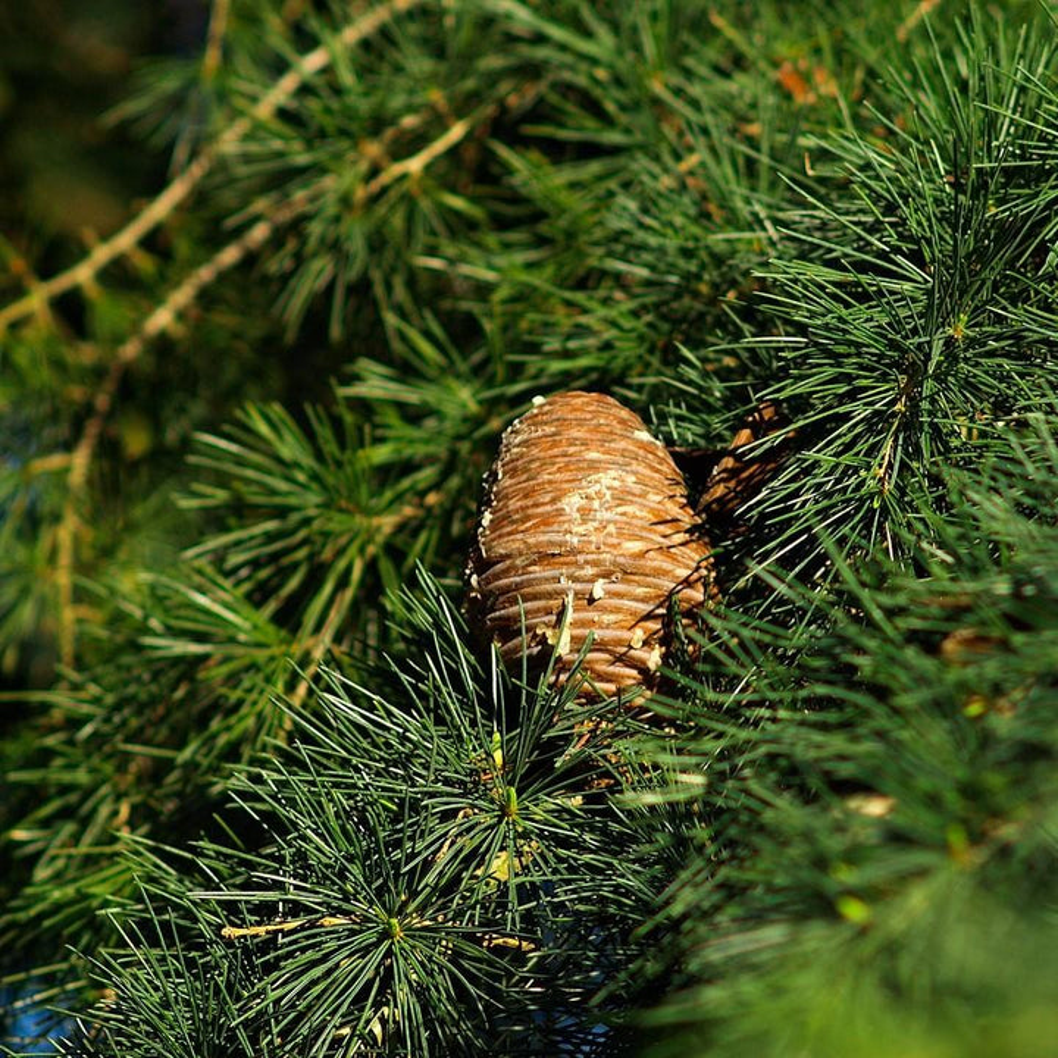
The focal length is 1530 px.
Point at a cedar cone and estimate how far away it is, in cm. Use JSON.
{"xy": [585, 542], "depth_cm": 39.5}
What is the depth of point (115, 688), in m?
0.527
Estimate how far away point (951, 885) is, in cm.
28.1
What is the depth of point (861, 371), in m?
0.389
